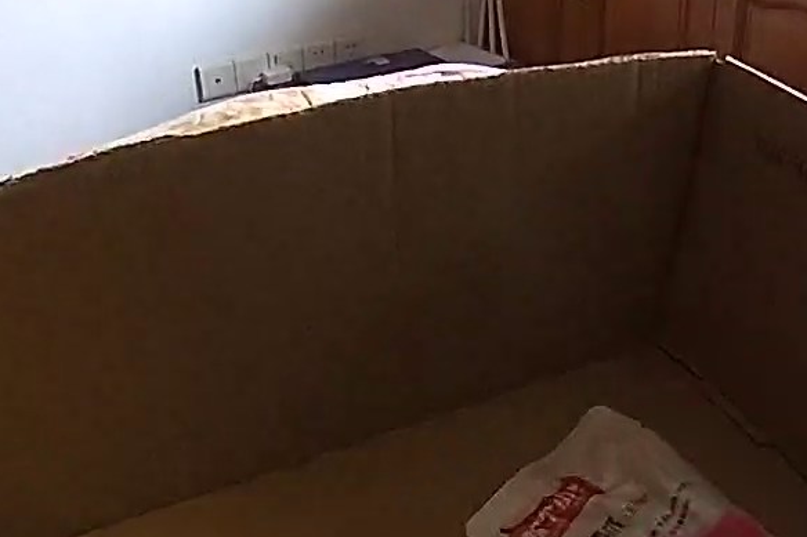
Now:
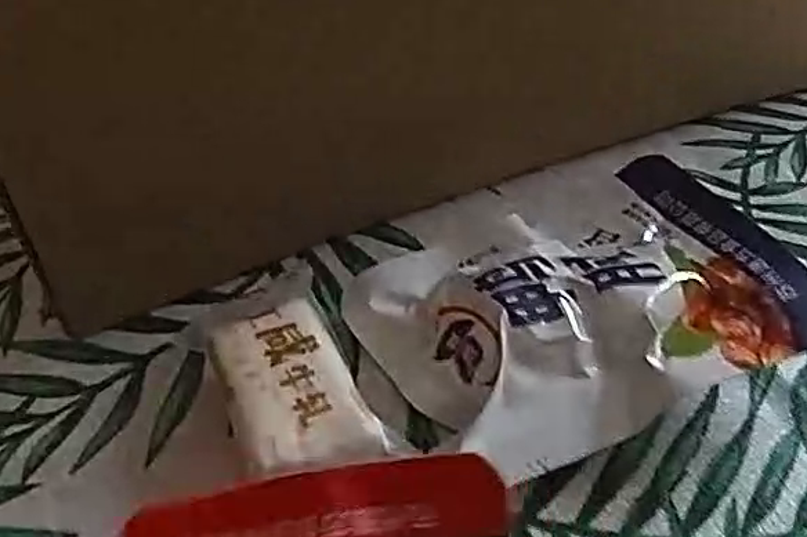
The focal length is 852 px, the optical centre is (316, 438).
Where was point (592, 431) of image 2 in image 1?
out of view
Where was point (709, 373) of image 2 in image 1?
out of view
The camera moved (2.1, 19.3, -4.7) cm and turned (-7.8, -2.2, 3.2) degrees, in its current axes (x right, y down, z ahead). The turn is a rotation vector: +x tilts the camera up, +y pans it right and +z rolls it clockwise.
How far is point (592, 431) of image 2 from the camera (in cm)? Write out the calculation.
Match in image 1: out of view, so can't triangulate
Depth by eye ≈ 14.0 cm
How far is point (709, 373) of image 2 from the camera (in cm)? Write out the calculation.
Match in image 1: out of view, so can't triangulate
Depth by eye ≈ 13.6 cm
